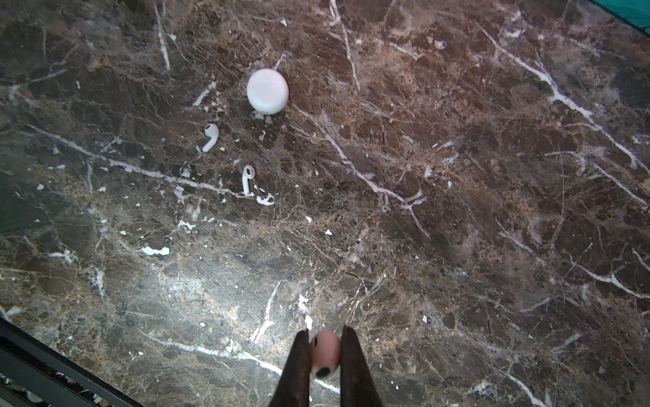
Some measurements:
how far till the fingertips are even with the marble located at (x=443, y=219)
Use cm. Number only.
18.6
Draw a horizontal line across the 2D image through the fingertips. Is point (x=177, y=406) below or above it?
below
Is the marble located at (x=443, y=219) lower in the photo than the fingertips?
no
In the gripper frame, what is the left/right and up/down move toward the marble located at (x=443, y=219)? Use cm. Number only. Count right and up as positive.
(15.4, -4.9)
